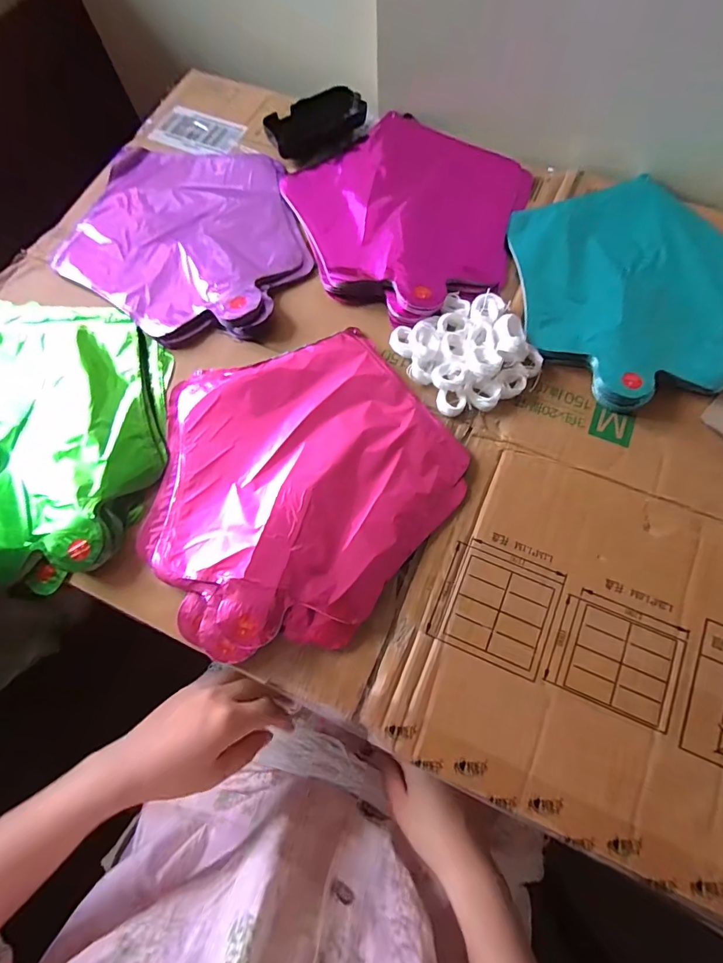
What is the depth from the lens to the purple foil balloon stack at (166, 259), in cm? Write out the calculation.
Edge pixels: (52, 261), (313, 261)
True size across the line of sight ≈ 25.9 cm
Size in pixels = 313 − 52 = 261 px
Focal length ≈ 440 px
Distance = focal length × true size / size in pixels = 440 × 25.9 / 261 = 43.7 cm
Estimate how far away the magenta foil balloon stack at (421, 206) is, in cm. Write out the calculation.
Edge pixels: (280, 193), (531, 193)
True size across the line of sight ≈ 24.9 cm
Size in pixels = 531 − 280 = 251 px
Distance = focal length × true size / size in pixels = 440 × 24.9 / 251 = 43.6 cm
